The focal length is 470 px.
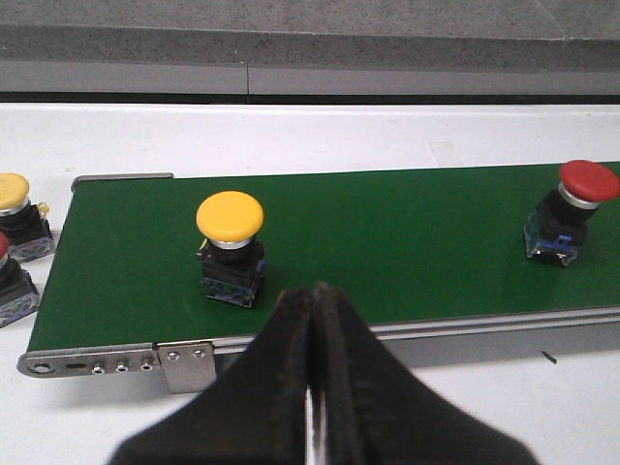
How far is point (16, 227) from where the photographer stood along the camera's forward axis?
38.0 cm

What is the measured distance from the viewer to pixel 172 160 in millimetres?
510

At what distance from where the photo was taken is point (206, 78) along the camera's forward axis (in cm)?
56.4

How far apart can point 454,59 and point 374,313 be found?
14.59 inches

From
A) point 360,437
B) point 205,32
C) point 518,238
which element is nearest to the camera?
point 360,437

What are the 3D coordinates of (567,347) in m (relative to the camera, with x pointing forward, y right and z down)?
(0.393, 0.210, 0.112)

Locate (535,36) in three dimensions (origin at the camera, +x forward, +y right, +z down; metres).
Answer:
(0.553, 0.259, -0.202)

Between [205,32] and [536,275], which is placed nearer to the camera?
[536,275]

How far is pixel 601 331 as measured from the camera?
40.5cm

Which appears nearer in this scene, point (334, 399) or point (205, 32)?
point (334, 399)

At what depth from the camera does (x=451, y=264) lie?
0.353 meters

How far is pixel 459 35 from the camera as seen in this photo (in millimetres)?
541

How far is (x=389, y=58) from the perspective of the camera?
555 millimetres

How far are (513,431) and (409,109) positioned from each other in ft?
1.274

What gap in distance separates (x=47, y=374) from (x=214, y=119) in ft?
1.130

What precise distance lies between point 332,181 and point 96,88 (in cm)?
33.3

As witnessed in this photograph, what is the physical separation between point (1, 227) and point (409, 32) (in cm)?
44.3

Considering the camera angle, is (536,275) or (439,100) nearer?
(536,275)

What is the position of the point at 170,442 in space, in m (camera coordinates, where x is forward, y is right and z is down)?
(0.059, -0.017, 0.029)

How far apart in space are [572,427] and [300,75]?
17.38 inches

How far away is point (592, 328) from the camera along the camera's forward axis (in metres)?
0.406

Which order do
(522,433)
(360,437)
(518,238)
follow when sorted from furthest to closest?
(518,238) → (522,433) → (360,437)

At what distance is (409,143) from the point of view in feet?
1.834
